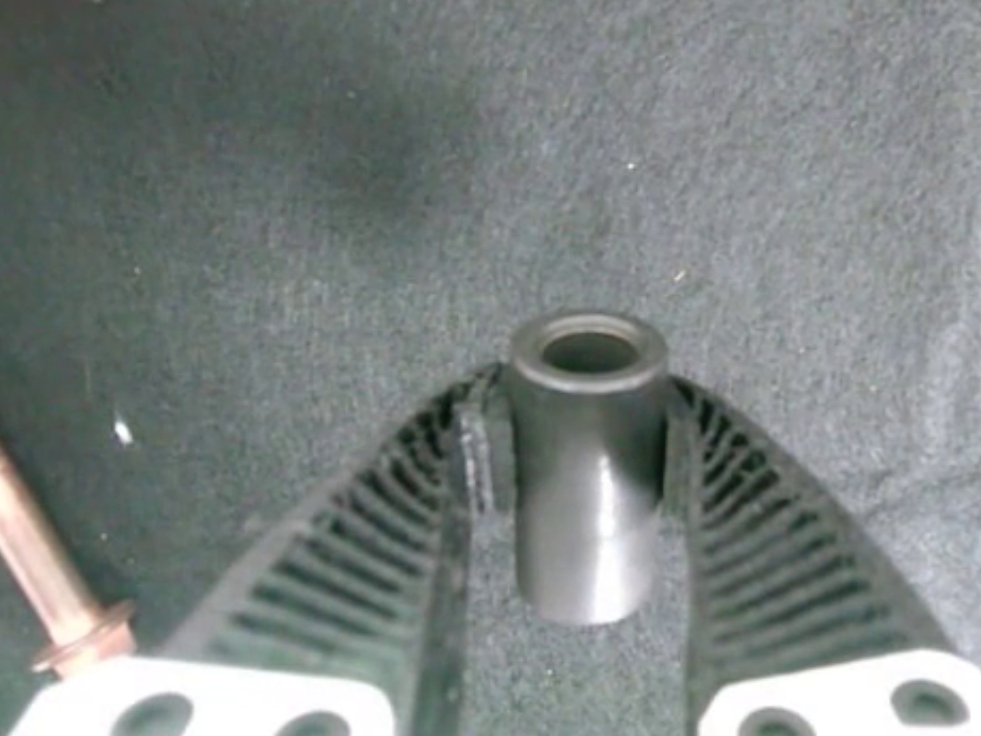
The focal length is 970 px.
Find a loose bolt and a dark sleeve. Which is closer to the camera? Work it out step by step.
Loose bolt: pixel (15, 536), depth ≈ 20.1 cm
Dark sleeve: pixel (585, 485), depth ≈ 11.8 cm
Comparison: 11.8 < 20.1
Closer: dark sleeve
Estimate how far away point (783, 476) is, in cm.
10.5
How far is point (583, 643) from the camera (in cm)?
20.6
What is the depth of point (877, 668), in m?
0.08
